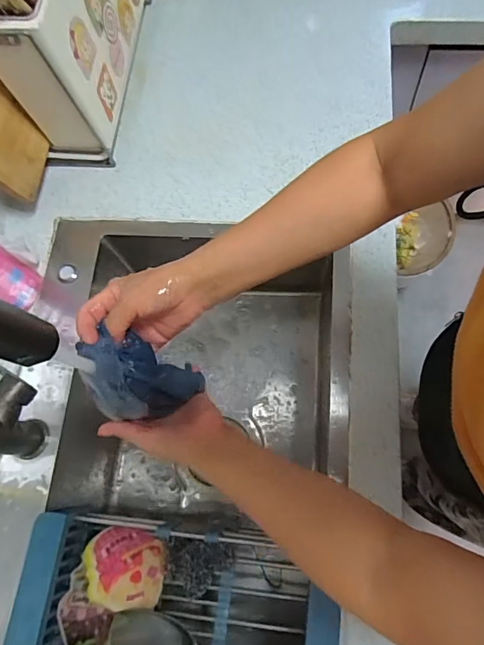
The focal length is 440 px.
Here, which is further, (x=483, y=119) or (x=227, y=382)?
(x=227, y=382)

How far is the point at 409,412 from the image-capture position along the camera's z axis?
1.216 m

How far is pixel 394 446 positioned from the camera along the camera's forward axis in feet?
1.798

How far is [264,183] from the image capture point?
684mm

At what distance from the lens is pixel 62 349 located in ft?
2.334

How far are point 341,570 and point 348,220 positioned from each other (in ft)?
0.947

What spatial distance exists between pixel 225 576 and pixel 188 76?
30.56 inches

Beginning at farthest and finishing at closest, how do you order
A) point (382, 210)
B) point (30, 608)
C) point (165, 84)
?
point (165, 84) > point (30, 608) > point (382, 210)

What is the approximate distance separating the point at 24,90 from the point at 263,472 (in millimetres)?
558

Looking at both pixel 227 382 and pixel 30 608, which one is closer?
pixel 30 608

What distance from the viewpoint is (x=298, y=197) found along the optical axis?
396 mm

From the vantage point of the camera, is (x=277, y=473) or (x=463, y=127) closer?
(x=463, y=127)

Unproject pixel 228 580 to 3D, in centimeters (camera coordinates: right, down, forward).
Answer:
(-1.0, 34.4, 59.9)

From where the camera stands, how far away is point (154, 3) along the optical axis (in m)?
0.816

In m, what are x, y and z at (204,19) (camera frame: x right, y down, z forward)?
(-0.058, -0.555, 0.809)

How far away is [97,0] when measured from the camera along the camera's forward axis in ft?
2.049

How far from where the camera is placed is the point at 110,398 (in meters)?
0.428

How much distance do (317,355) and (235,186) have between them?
1.089 feet

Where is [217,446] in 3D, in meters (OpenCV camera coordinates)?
(-0.019, 0.120, 0.439)

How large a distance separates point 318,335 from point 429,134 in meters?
0.518

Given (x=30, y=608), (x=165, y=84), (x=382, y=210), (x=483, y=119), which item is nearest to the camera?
(x=483, y=119)

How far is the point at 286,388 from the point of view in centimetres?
79.2

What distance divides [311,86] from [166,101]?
0.244 m
